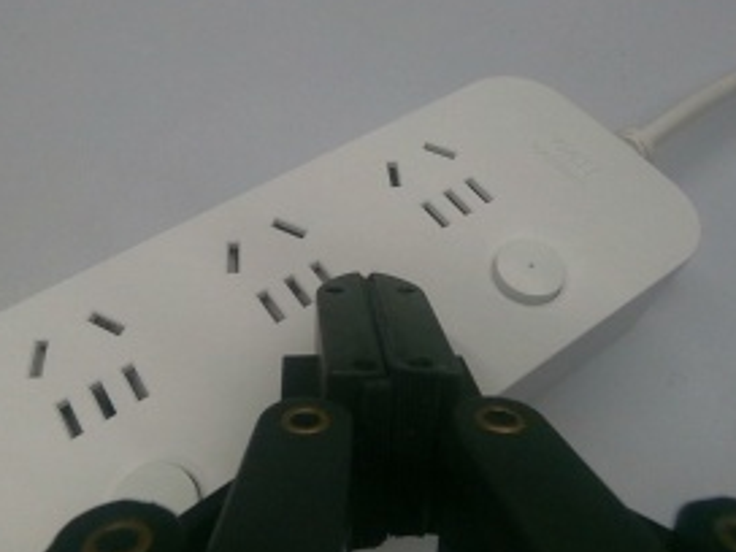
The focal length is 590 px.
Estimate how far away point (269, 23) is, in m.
0.21
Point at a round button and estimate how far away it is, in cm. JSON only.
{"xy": [529, 271], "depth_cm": 11.8}
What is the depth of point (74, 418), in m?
0.10
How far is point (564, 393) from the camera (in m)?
0.14
